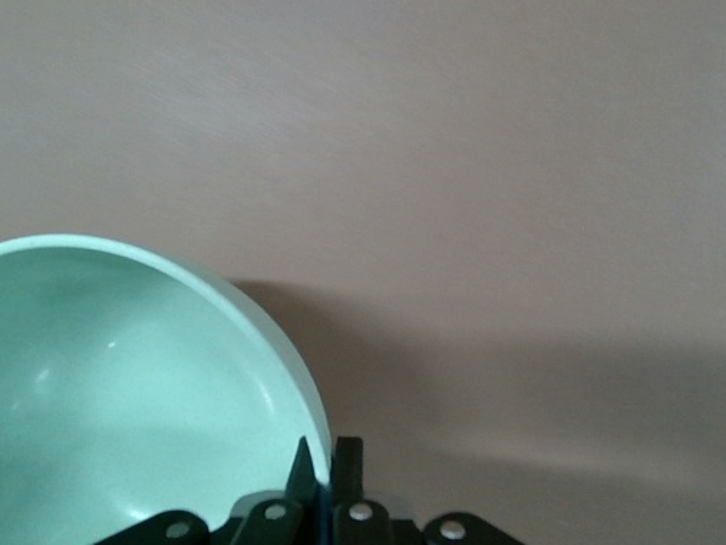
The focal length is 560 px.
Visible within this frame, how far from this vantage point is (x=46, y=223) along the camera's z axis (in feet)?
0.71

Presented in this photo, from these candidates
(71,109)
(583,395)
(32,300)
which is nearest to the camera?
(32,300)

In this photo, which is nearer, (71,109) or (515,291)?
(515,291)

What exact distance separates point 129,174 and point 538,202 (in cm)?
15.0

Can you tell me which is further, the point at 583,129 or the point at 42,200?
the point at 42,200

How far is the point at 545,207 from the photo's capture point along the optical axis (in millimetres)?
186

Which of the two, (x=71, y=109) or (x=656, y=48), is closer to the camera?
(x=656, y=48)

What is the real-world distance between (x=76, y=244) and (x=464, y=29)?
0.14 metres

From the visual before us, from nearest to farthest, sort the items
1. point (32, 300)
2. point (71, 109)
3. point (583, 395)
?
point (32, 300) < point (583, 395) < point (71, 109)

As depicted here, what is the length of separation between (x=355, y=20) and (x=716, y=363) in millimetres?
169

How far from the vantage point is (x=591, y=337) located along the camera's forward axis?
0.19 m

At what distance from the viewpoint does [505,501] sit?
19.5 cm

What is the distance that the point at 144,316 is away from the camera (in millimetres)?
188

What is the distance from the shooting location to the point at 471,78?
18.8 cm

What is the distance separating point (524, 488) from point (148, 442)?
0.437 ft

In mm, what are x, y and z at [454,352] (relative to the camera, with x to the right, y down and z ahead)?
(32, 28, 194)

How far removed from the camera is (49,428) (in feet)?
0.61

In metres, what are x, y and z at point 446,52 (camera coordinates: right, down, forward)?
(0.029, -0.075, 0.188)

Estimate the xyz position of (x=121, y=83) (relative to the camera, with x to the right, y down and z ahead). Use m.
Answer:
(-0.091, -0.071, 0.208)

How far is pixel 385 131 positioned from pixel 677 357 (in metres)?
0.12

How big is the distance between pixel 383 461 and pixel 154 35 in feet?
0.58

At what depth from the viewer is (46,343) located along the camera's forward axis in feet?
0.59

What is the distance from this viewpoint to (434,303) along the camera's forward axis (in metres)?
0.19
